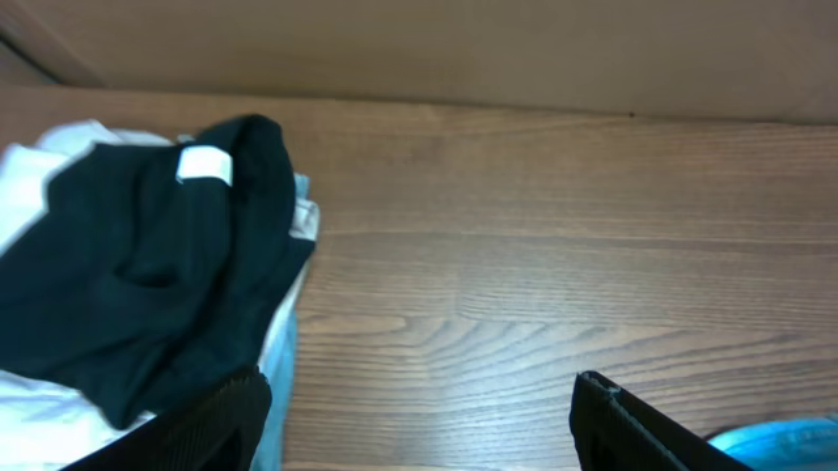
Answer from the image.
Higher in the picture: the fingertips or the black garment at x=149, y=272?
the black garment at x=149, y=272
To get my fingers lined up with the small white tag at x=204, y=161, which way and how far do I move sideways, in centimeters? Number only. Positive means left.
14.7
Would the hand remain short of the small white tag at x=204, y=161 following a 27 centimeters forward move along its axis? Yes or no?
no
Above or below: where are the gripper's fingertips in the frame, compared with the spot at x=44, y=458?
above
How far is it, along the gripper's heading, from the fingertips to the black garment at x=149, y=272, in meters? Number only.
0.135
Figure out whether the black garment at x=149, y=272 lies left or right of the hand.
left
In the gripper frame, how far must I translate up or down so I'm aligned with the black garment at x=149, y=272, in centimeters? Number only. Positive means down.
5.2
